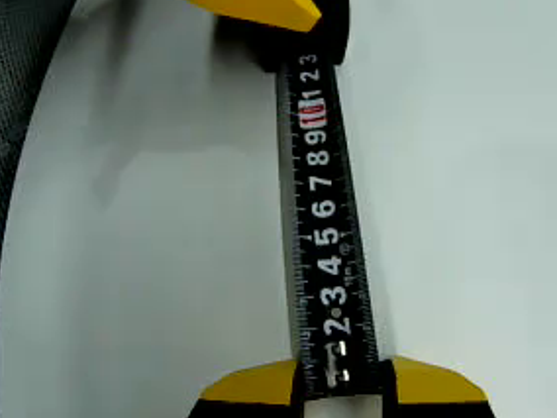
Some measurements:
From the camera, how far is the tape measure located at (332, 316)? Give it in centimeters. 11.3 cm
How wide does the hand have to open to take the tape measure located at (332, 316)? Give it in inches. 0.9 in
